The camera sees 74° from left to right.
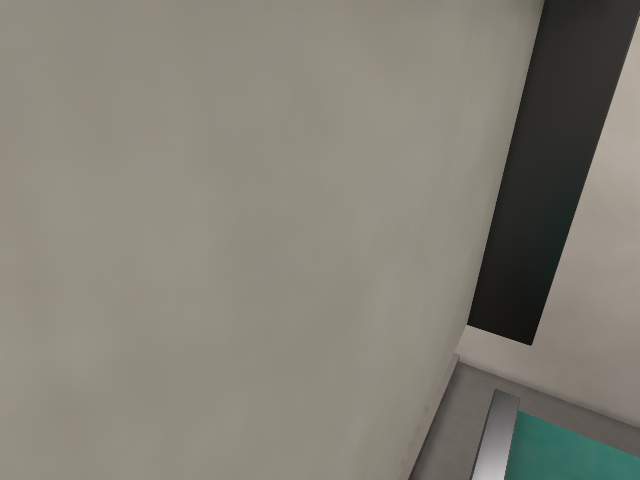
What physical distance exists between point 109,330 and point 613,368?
7.019 feet

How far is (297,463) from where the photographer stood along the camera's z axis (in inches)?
11.37

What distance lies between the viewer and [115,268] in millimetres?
120

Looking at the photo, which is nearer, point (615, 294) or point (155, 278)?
point (155, 278)

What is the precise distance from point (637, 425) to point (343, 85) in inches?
88.12

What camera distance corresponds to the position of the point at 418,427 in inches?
32.66

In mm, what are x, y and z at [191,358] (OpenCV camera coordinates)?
(-48, 44, 160)

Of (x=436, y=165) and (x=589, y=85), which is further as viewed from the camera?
(x=589, y=85)

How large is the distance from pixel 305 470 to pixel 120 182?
267 mm

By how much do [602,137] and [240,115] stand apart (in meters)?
1.735

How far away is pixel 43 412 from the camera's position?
0.112 m

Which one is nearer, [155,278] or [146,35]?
[146,35]

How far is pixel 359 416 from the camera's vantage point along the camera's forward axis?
0.404 metres

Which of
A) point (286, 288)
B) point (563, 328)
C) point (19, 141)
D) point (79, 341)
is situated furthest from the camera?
point (563, 328)

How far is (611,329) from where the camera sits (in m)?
1.719

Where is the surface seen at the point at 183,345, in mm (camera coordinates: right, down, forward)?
(-49, 38, 154)

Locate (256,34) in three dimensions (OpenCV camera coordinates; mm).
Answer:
(-22, -70, 146)

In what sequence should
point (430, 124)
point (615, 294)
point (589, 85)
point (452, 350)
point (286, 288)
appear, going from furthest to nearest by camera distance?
1. point (615, 294)
2. point (452, 350)
3. point (589, 85)
4. point (430, 124)
5. point (286, 288)

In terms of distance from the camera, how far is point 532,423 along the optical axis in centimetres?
83.9

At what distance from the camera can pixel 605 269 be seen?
5.427ft

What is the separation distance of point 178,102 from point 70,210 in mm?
43

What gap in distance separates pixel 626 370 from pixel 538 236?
1151 mm

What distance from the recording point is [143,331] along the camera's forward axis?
0.444ft
